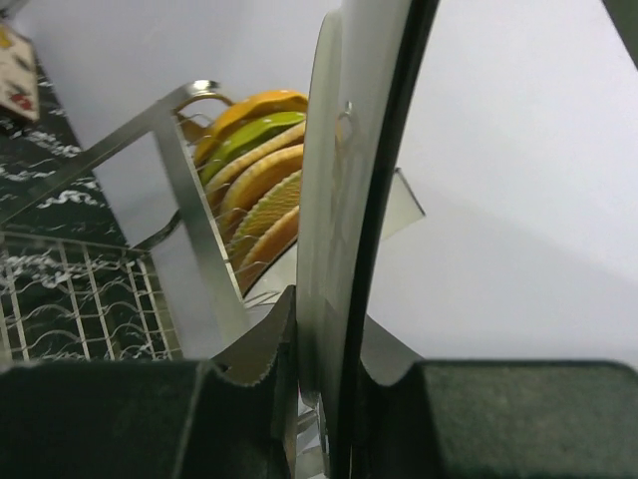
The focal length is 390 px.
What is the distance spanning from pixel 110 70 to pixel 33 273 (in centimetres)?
44.0

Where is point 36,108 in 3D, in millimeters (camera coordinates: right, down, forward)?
(-524, -247, 705)

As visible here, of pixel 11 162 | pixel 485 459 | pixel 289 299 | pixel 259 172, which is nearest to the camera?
pixel 485 459

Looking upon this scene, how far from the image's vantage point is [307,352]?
4.47 inches

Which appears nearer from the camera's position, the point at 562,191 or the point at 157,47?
the point at 562,191

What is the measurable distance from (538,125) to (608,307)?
1.025 feet

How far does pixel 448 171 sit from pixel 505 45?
0.22 metres

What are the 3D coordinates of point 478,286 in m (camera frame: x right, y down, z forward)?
(0.265, 0.073, 0.661)

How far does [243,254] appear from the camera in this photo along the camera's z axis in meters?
0.40

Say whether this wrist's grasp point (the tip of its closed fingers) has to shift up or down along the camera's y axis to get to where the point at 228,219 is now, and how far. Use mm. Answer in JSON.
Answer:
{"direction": "up", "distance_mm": 45}

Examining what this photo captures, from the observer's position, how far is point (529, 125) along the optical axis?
2.048ft

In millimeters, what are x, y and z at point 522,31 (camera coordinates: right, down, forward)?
(320, -339, 617)

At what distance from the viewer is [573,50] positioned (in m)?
0.60

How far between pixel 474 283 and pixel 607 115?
1.084 feet

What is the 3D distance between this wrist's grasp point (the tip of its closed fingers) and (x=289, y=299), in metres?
0.03

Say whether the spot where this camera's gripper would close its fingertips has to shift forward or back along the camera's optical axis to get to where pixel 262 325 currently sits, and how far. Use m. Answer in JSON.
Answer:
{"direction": "back", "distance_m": 0.048}

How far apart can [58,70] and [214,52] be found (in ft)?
1.20

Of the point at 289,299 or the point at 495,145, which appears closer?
the point at 289,299

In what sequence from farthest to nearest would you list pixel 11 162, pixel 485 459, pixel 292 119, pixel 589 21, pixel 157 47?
pixel 157 47
pixel 11 162
pixel 589 21
pixel 292 119
pixel 485 459

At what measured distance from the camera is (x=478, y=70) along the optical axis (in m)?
0.64

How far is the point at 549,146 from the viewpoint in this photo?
0.62 m

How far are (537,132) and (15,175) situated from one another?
0.85 m

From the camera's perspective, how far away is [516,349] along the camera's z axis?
2.147ft

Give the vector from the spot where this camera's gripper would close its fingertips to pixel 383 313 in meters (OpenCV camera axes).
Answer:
(0.111, 0.107, 0.556)

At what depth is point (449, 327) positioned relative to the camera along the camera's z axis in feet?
2.23

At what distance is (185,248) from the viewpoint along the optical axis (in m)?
0.77

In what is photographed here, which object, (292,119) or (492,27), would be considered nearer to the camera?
(292,119)
